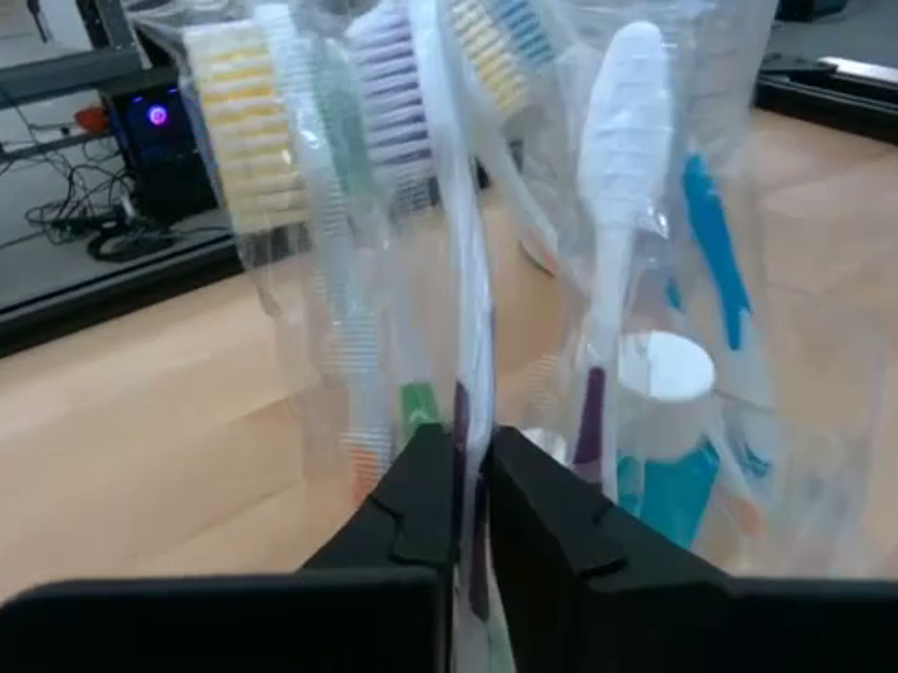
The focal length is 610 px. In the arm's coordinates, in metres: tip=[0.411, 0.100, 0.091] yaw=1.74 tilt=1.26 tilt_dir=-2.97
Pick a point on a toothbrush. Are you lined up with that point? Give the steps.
Toothbrush: pixel (247, 55)
Spot straight below the gripper: (468, 447)
Gap right in the image ≈ -0.035 m
Gap up in the image ≈ 0.025 m
Image right, in the arm's axes = (cos(yaw), sin(yaw)) = (cos(1.74), sin(1.74)) = (-0.168, 0.986)
Image up, in the arm's axes = (-sin(yaw), cos(yaw)) = (-0.986, -0.168)
Move = gap right × image right + gap up × image up = -0.035 × (-0.168, 0.986) + 0.025 × (-0.986, -0.168) = (-0.019, -0.039) m
Target = tip + move = (0.411, 0.100) + (-0.019, -0.039) = (0.392, 0.061) m
Length of the move = √((-0.019)² + (-0.039)²) = 0.043 m
Lined up (within 0.02 m)? 0.043 ≥ 0.02, so no
